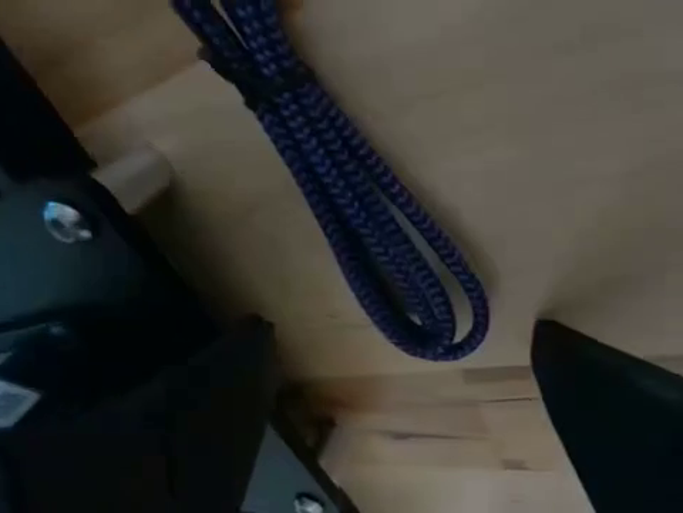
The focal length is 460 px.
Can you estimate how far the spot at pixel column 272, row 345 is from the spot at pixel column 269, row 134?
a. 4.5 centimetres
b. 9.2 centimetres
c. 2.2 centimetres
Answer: a. 4.5 centimetres
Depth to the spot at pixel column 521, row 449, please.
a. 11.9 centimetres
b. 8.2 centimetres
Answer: a. 11.9 centimetres
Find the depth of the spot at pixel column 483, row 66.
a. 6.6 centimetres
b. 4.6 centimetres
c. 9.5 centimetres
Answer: a. 6.6 centimetres
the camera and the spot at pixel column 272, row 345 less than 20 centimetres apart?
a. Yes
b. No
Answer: a. Yes
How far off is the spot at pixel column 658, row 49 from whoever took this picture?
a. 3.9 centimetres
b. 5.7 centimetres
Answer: b. 5.7 centimetres
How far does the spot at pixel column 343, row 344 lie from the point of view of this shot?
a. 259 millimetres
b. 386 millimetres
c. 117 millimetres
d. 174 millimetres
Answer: c. 117 millimetres
